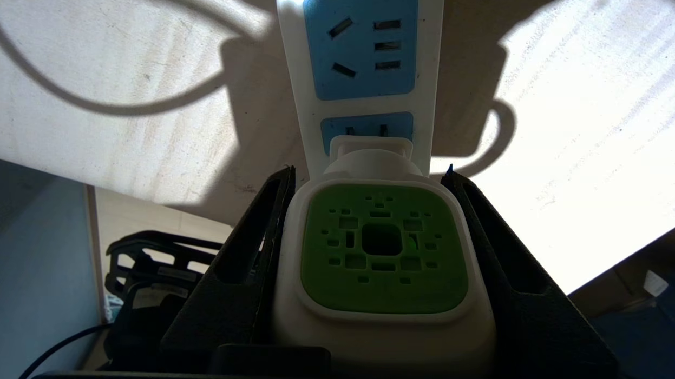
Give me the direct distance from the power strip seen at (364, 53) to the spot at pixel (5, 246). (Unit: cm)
115.7 cm.

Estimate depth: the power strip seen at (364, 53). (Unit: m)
0.115 m.

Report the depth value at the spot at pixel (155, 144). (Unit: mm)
174 mm.

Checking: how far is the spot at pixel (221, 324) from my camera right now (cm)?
7.1 cm.

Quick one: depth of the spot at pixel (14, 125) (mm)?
168 mm.

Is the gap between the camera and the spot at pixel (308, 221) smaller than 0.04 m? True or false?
False.

